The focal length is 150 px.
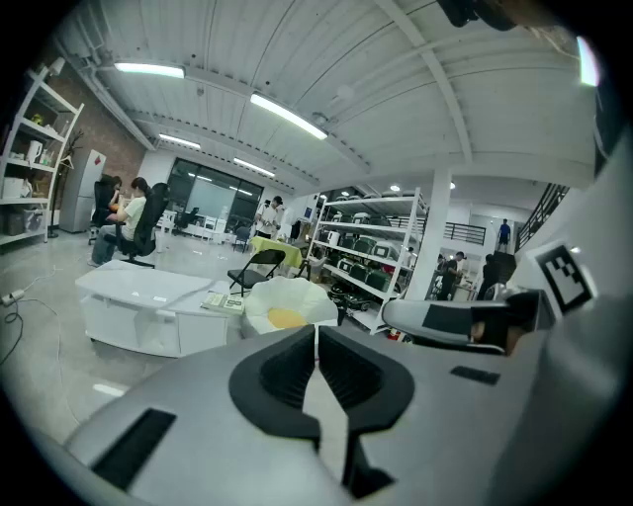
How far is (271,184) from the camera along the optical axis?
5300 mm

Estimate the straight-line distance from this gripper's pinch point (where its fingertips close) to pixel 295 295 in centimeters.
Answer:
151.3

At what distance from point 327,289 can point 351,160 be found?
2588mm

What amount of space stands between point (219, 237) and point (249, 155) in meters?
2.855

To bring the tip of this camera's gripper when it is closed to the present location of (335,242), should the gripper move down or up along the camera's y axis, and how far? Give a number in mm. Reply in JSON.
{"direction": "up", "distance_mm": 263}

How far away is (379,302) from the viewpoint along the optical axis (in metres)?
2.420

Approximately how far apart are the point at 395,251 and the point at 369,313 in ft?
3.397

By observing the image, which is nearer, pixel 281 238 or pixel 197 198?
pixel 281 238

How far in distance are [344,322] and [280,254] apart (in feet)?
4.411

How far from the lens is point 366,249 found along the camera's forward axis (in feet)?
7.147

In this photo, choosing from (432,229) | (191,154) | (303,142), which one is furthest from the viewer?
(191,154)

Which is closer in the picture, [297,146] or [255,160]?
[297,146]

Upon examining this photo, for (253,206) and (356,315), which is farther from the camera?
(253,206)

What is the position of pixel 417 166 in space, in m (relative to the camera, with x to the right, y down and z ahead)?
(1.735, -1.499, 2.060)

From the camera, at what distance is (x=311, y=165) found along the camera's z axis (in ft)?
12.045

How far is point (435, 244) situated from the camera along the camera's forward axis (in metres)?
1.705

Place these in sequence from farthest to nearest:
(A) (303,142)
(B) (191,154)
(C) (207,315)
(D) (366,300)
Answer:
(B) (191,154) > (A) (303,142) > (D) (366,300) > (C) (207,315)

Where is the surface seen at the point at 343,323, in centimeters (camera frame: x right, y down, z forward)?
(39.1, 99.8, 200.6)

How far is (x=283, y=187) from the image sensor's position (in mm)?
5474

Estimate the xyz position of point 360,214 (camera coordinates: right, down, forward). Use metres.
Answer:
(0.761, -0.674, 2.478)

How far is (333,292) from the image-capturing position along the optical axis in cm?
247.5

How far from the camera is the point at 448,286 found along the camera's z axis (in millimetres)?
3796

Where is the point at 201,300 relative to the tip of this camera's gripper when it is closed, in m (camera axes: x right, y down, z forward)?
(-0.720, 0.239, 0.664)

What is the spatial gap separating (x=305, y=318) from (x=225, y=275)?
1.901 meters

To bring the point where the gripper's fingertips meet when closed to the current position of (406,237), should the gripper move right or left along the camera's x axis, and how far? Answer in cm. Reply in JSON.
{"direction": "right", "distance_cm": 108.5}

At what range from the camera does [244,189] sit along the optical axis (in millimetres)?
4816

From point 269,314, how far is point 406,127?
2927 mm
